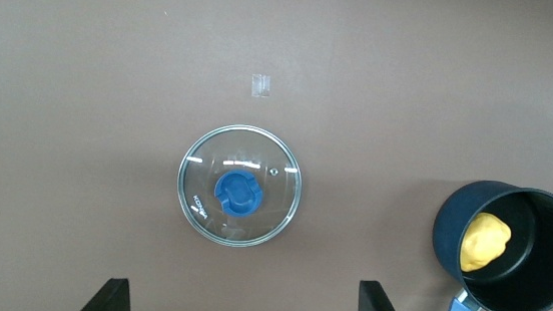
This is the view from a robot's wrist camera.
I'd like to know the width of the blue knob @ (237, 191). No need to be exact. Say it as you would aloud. Fifty-four millimetres.
